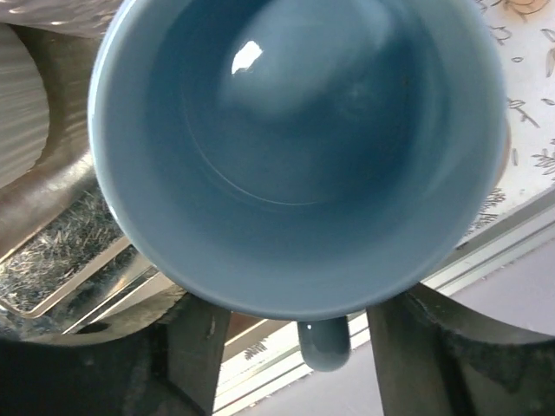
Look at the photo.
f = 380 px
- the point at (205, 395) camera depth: 0.107 m.
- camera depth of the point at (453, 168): 0.090 m.
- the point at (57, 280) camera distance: 0.204 m.
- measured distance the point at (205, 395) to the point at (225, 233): 0.046 m.
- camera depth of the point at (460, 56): 0.080 m.
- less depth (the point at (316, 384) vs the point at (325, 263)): The point at (325, 263).
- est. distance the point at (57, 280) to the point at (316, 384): 0.199 m.
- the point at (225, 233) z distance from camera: 0.108 m.
